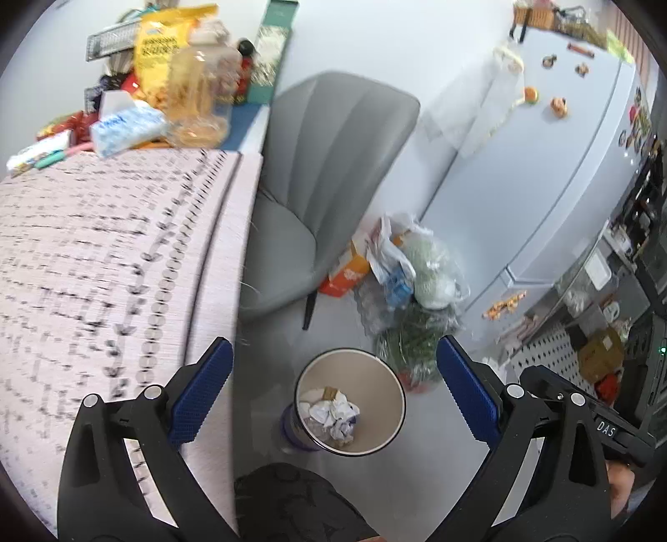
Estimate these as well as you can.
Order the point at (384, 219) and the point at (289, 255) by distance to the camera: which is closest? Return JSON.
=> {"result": "point at (289, 255)"}
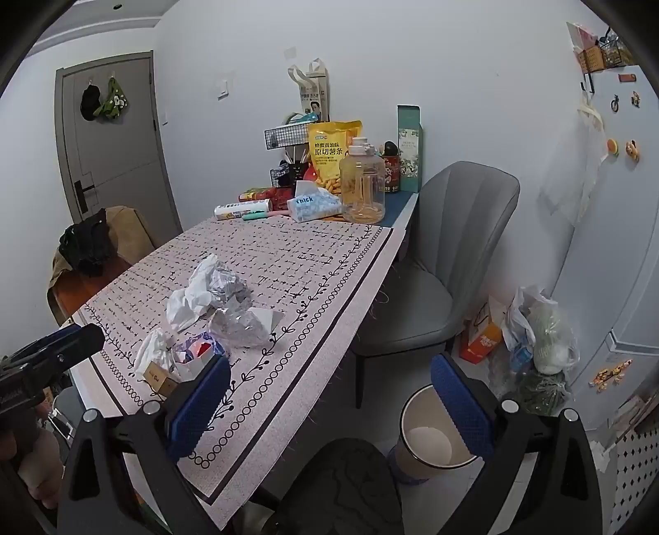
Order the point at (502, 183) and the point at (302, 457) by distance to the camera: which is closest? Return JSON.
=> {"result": "point at (502, 183)"}
